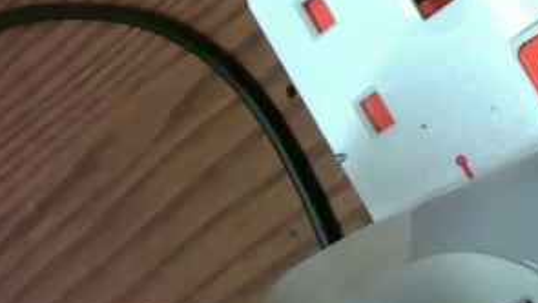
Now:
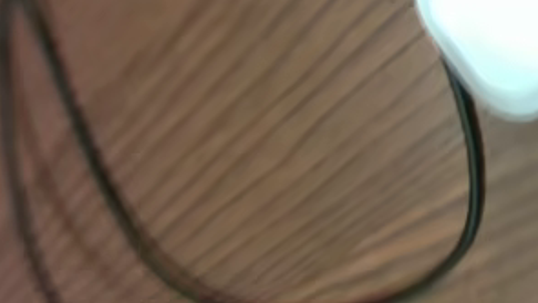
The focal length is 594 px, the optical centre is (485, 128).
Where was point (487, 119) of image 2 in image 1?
out of view
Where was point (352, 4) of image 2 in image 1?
[242, 228]
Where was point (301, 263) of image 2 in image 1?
out of view
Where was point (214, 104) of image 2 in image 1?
out of view
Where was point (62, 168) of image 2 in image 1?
out of view
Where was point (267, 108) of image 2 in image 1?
out of view
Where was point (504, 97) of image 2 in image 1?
out of view
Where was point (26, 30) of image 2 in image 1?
out of view
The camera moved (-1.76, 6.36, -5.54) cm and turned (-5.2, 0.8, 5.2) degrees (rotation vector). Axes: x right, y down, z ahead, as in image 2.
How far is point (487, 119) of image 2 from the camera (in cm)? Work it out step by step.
Same point in image 1: out of view, so can't triangulate
Estimated depth: about 21.4 cm
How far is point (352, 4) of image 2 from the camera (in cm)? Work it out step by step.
Same point in image 1: (242, 228)
Lens distortion: small
Without the rotation = (242, 228) rotated by (5.2, -0.8, -5.2) degrees = (243, 195)
Disparity in y = 195 - 4 = 191 px
Pixels from centre = 195 - 128 = 67 px
Depth = (focal length * move down - pixels from centre * move ahead) / disparity = (594 * 6.36 - 67 * (-5.54)) / 191 = (3777.84 - (-371.18)) / 191 = 4149.02 / 191 = 21.7 cm
